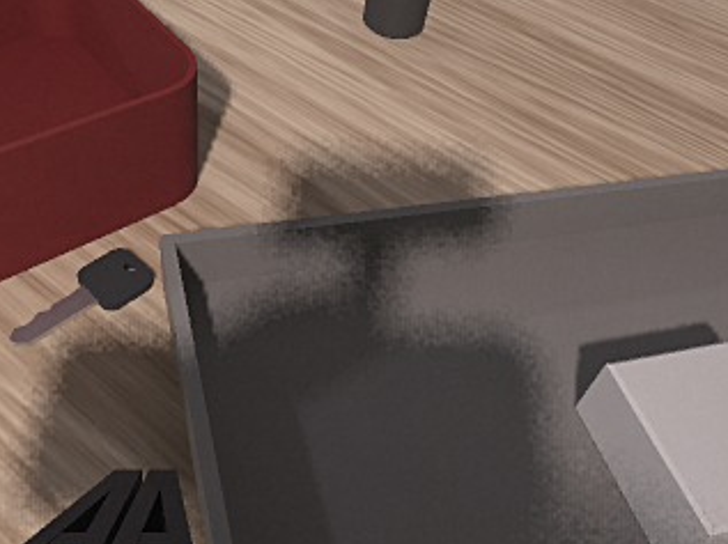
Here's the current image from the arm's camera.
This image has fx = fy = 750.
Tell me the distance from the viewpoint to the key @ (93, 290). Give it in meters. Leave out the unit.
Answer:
0.24
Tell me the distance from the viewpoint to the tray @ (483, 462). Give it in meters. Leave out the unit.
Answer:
0.23
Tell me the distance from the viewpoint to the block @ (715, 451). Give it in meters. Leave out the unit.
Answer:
0.21
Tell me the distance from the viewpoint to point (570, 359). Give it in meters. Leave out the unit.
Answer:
0.26
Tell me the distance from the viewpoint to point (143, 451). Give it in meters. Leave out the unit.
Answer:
0.22
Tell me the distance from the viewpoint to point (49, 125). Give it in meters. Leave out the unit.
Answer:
0.29
